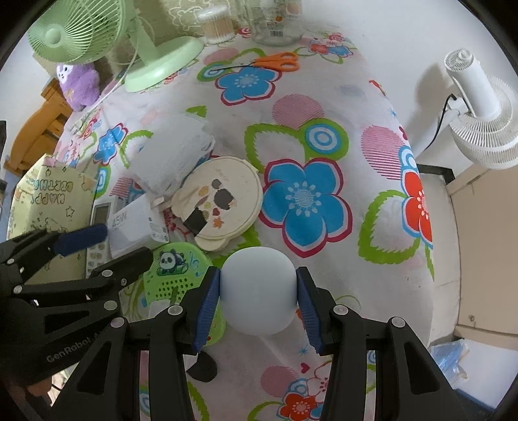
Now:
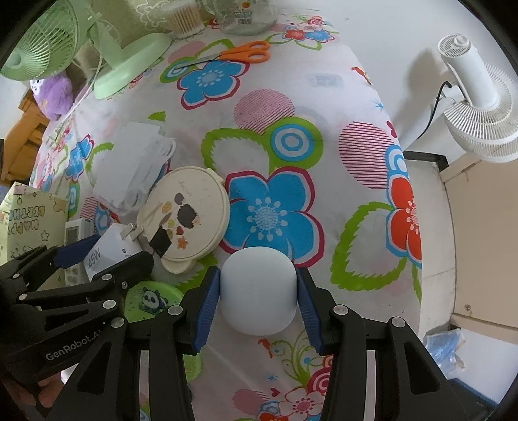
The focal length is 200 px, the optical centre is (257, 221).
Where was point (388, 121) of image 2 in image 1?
[400, 126]
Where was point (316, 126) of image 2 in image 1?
[342, 127]
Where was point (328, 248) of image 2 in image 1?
[355, 225]
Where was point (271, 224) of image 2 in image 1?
[308, 204]
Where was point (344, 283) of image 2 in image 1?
[370, 256]
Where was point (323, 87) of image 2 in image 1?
[346, 95]
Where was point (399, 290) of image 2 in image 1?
[415, 266]
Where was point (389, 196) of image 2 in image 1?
[403, 186]
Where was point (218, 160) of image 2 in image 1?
[260, 149]
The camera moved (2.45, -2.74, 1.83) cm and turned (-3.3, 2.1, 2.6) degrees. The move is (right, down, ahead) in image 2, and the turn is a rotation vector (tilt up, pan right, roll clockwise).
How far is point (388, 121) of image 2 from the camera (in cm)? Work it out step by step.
In image 1: (400, 126)
Lens distortion: too large to triangulate
Estimated depth ≈ 14.2 cm
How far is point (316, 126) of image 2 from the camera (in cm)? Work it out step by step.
In image 1: (342, 127)
Lens distortion: too large to triangulate
Estimated depth ≈ 14.9 cm
